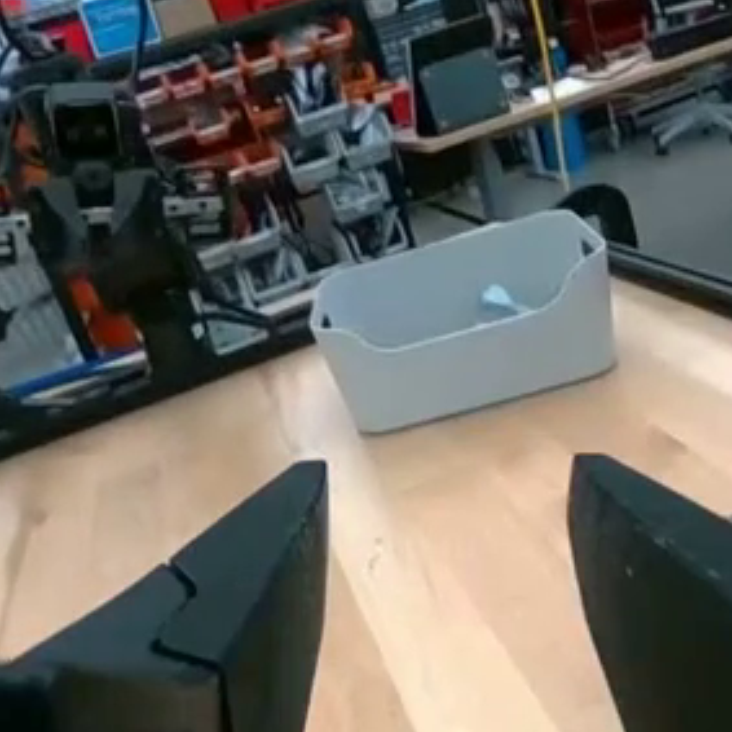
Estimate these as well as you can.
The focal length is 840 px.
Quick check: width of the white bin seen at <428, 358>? Approx. 181 mm.
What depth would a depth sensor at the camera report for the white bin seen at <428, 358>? Approx. 524 mm.
